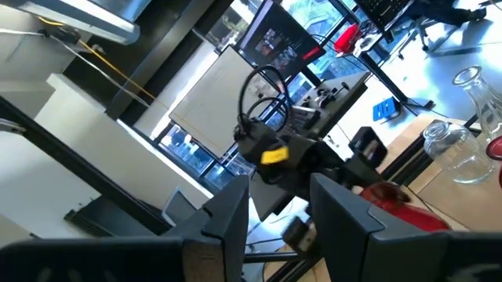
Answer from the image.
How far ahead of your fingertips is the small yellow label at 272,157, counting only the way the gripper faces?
209 mm.
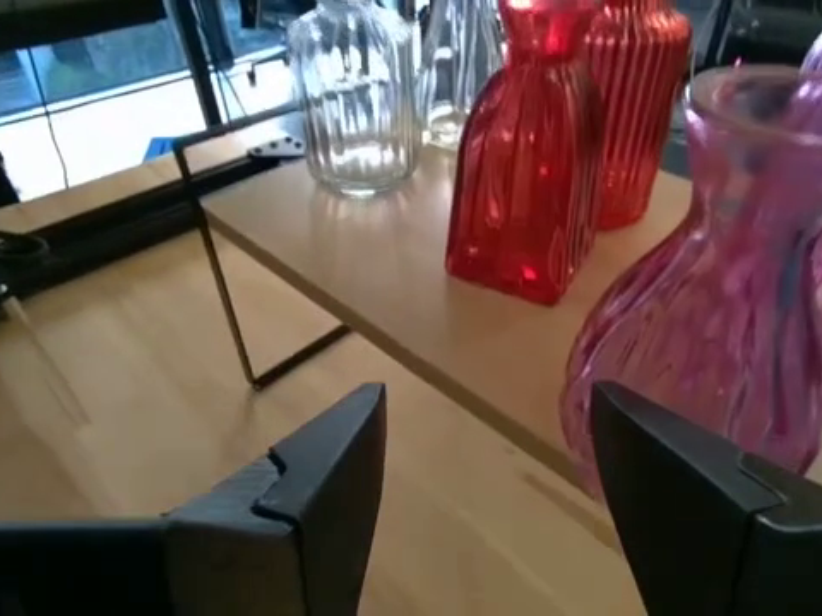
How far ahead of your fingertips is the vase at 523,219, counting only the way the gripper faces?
109 mm.
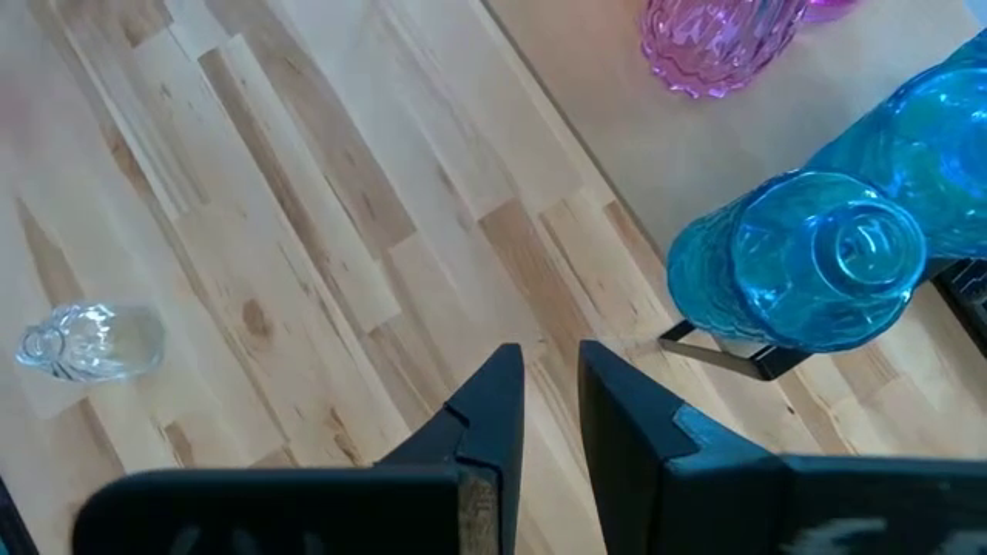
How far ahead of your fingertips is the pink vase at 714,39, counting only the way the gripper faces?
144 mm.
